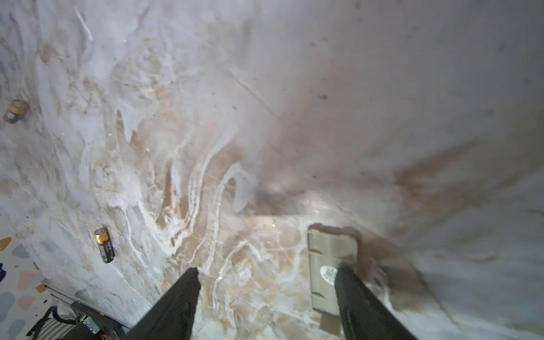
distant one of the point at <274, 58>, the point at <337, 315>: The point at <337, 315>
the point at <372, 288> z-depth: 9.4 cm
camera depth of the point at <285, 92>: 7.9 cm
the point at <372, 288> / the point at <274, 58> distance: 11.0 cm
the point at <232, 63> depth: 8.4 cm
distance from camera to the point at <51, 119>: 17.5 cm
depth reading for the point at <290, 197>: 9.6 cm
